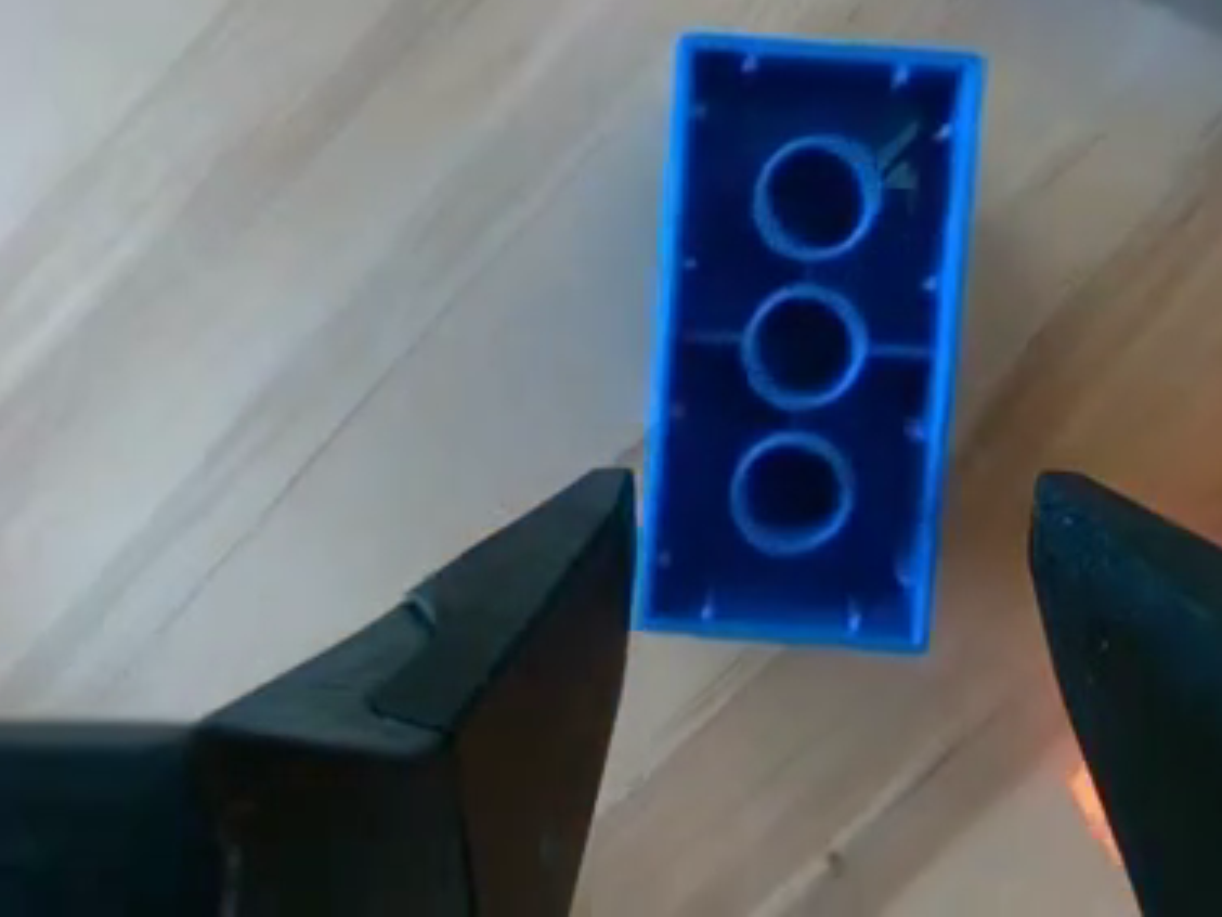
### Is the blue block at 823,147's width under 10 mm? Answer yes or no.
no

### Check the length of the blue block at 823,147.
64 mm

